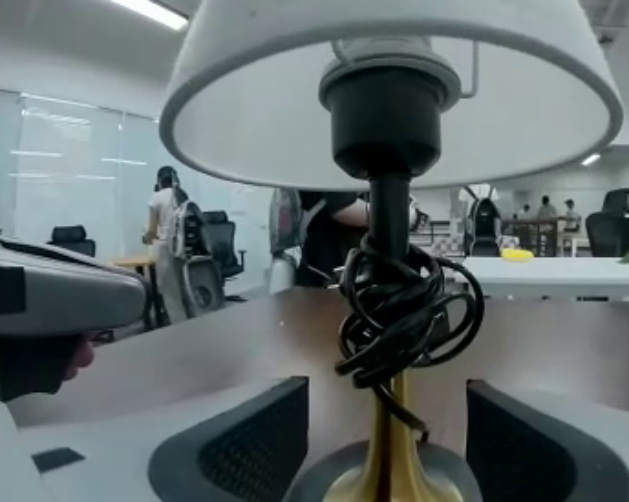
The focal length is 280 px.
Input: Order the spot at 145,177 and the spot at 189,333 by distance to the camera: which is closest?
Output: The spot at 189,333
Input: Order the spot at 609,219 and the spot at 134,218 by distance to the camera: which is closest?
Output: The spot at 609,219
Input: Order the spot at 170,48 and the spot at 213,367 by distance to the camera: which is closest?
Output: The spot at 213,367
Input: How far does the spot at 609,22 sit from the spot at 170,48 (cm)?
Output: 526 cm
